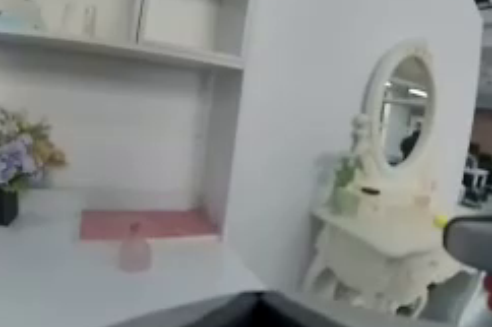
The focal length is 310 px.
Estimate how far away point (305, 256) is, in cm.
136.2
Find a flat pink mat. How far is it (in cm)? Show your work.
Position in the image: (151, 226)
Edge pixels: (82, 225), (212, 225)
Size in pixels = 212 - 82 = 130 px
Actual size: about 40.5 cm
Depth = focal length * actual size / size in pixels = 310 * 40.5 / 130 = 96.6 cm
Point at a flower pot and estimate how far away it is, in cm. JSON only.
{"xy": [3, 169], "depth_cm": 66.7}
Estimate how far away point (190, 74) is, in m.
1.028
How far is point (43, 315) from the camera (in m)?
0.472
